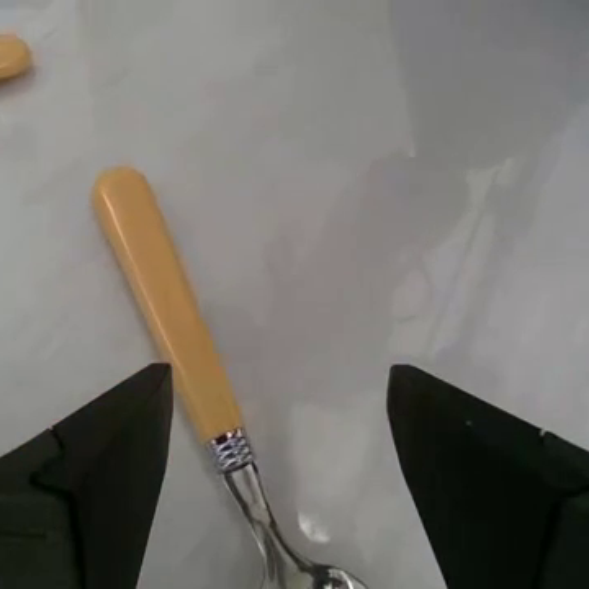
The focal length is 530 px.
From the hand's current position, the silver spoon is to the left.
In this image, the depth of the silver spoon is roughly 16.0 centimeters.
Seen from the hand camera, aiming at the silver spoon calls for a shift up.
